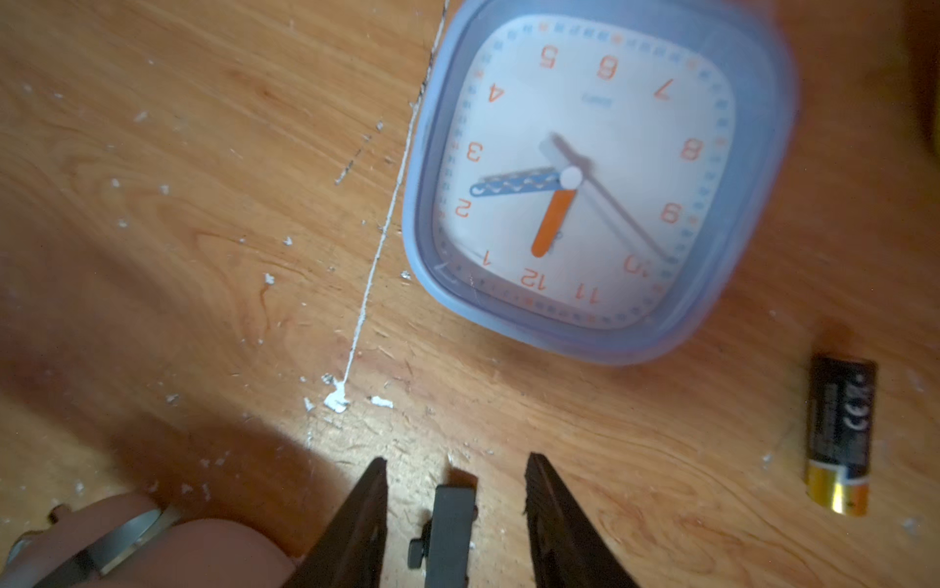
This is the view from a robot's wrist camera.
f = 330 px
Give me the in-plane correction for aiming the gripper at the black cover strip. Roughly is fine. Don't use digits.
Left zero centimetres, then down six centimetres.
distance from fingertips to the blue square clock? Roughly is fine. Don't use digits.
Nine centimetres.
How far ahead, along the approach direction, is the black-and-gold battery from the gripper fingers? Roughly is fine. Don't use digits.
Two centimetres.
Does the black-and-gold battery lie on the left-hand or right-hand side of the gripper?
Right.
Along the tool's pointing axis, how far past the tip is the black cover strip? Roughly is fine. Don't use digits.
Two centimetres.
